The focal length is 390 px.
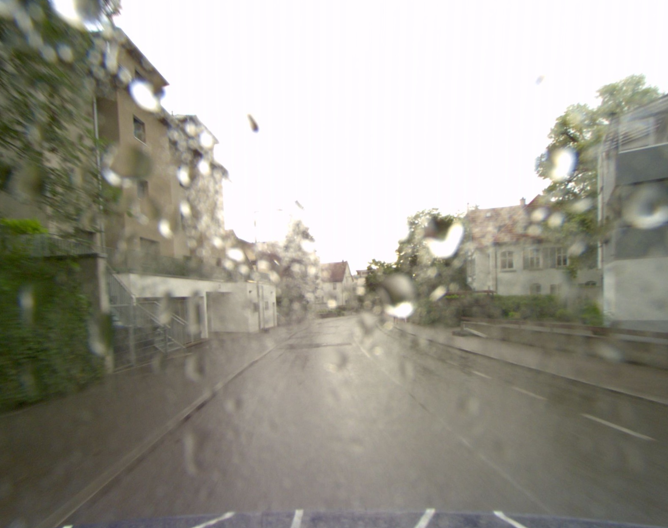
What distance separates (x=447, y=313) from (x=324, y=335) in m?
9.92

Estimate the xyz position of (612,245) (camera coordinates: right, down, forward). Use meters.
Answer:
(11.73, -0.65, 17.92)

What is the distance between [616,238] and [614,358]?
870 centimetres

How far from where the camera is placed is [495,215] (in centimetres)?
4828

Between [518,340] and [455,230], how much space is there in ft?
148

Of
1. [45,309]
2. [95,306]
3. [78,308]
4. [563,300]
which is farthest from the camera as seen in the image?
[563,300]

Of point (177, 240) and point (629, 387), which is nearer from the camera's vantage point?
point (629, 387)

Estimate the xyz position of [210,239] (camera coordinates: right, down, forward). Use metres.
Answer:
(-8.64, -1.60, 26.45)

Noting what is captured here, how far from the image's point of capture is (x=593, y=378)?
861 cm

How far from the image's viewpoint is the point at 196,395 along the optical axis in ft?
23.1

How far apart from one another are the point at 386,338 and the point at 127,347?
14022 mm

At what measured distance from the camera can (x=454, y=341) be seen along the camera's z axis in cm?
1791

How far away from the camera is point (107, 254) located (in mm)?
16338

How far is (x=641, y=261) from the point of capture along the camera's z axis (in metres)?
15.4

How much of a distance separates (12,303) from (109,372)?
3.31 meters

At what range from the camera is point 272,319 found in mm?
32248

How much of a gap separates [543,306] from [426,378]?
2318 centimetres

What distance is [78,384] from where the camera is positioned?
6.67m

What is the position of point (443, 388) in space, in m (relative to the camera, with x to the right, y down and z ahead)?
(2.22, 2.59, 7.96)

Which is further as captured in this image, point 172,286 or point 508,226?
point 508,226

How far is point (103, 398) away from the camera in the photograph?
303 inches

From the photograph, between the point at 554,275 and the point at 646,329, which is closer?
the point at 646,329

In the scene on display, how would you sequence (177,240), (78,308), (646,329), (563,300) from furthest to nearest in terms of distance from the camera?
(563,300) → (177,240) → (646,329) → (78,308)
